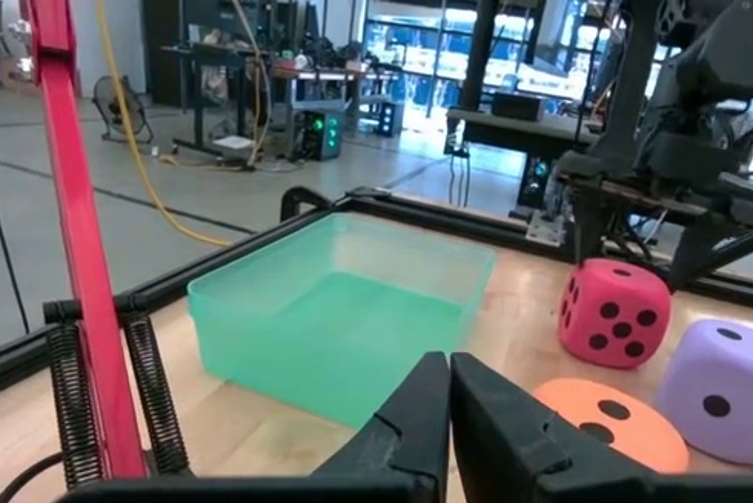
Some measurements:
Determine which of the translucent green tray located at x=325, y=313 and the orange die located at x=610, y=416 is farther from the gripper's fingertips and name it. translucent green tray
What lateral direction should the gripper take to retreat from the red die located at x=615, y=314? left
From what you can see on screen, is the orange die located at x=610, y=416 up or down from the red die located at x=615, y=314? down
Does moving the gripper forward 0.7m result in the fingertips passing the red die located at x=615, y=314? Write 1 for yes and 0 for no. 1
